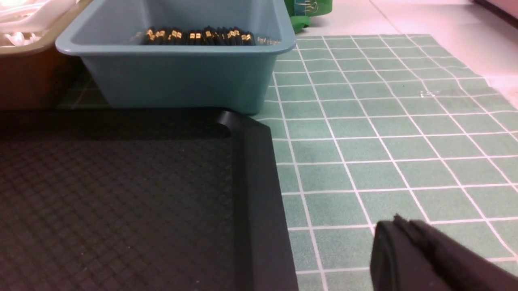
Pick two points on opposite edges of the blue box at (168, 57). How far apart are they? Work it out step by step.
Actual size ≈ 18.4 cm
Endpoints: (80, 57), (276, 57)
Size in pixels = 276 - 80 = 196 px
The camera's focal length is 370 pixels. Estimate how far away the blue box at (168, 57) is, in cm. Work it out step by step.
Distance = focal length · actual size / size in pixels = 370 · 18.4 / 196 = 34.7 cm
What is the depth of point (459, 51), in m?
0.61
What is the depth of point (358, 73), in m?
0.53
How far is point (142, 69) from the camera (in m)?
0.36
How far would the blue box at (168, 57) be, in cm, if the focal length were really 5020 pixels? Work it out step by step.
Distance = focal length · actual size / size in pixels = 5020 · 18.4 / 196 = 471.3 cm
